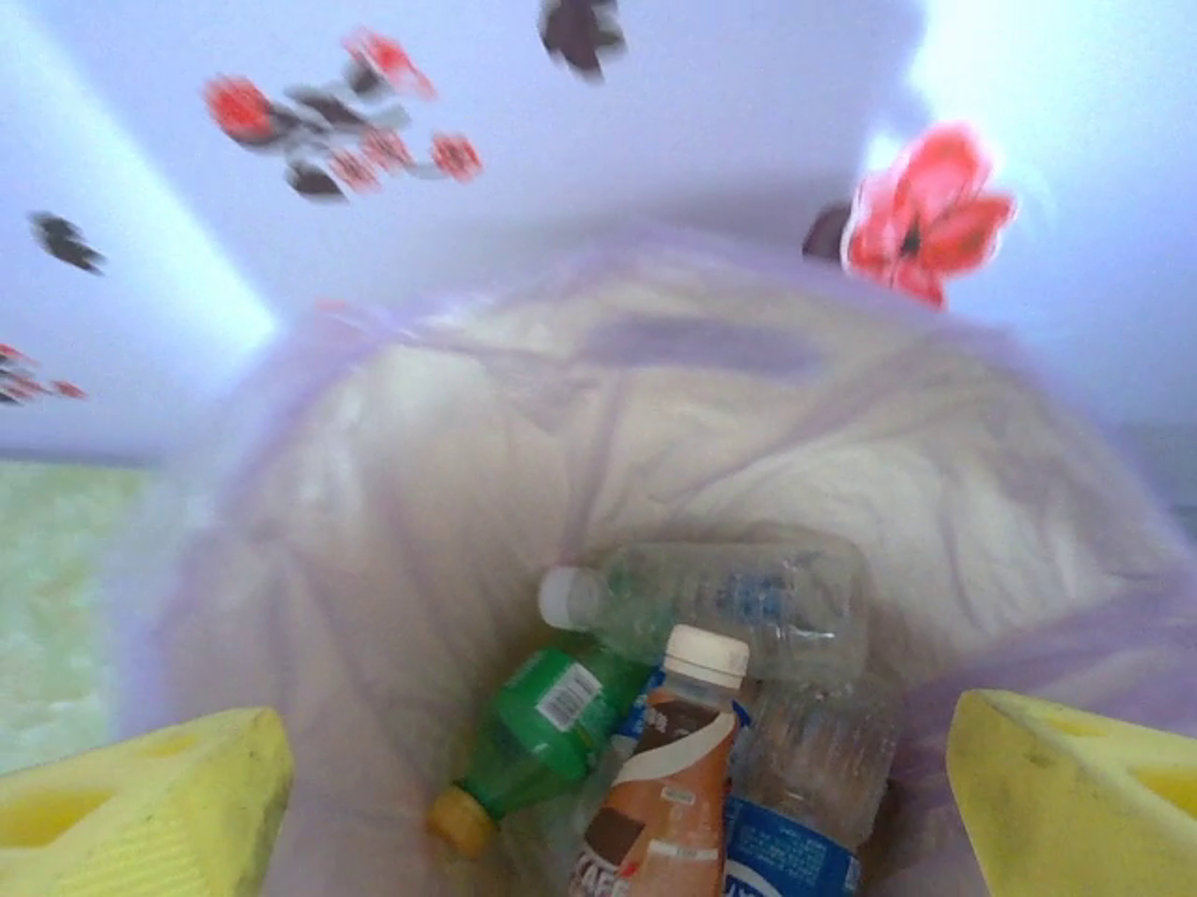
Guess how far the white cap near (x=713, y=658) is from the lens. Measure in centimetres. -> Roughly 28.4cm.
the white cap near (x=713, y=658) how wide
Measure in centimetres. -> Roughly 1.8cm.
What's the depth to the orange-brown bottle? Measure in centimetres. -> Roughly 26.2cm.
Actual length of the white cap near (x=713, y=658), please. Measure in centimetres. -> Roughly 3.2cm.
